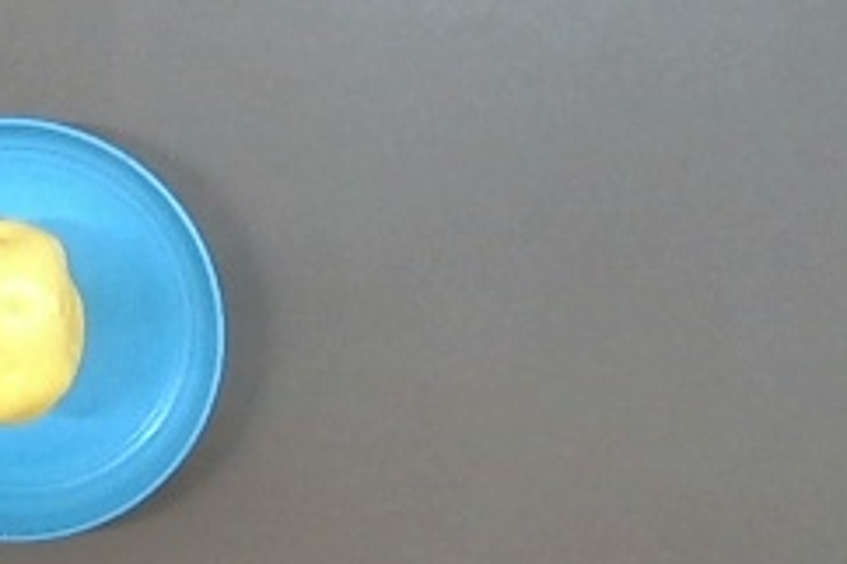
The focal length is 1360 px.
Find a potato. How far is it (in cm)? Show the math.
Position in the image: (8, 320)
Opposite edges: (10, 222), (10, 422)
Span in pixels = 422 - 222 = 200 px
Actual span ≈ 8.7 cm
Depth = focal length * actual span / span in pixels = 1360 * 8.7 / 200 = 59.2 cm
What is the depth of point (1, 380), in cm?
58.6
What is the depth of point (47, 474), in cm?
64.2
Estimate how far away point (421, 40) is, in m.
0.62
